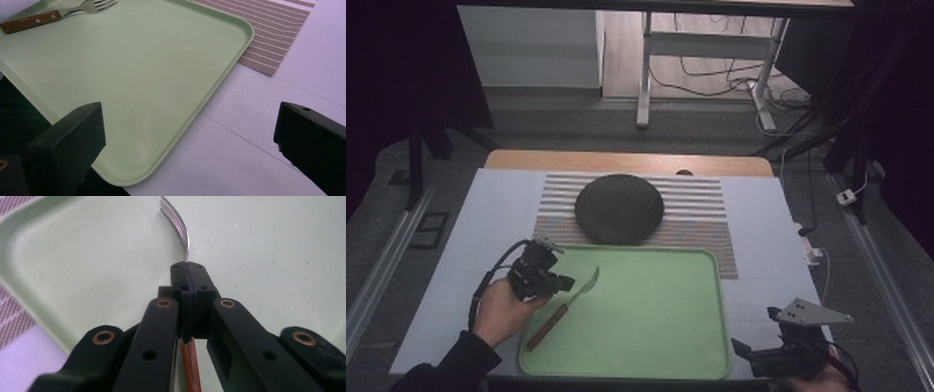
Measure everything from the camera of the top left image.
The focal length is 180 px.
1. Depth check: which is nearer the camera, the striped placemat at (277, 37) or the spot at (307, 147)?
the spot at (307, 147)
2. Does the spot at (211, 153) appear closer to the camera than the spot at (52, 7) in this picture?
yes
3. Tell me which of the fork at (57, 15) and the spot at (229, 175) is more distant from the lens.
the fork at (57, 15)
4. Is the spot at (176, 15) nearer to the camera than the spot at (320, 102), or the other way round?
the spot at (320, 102)
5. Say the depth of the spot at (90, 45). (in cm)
27.4cm
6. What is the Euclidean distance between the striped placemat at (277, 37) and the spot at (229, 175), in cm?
20.6cm
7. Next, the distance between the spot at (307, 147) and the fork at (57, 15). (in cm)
39.4cm
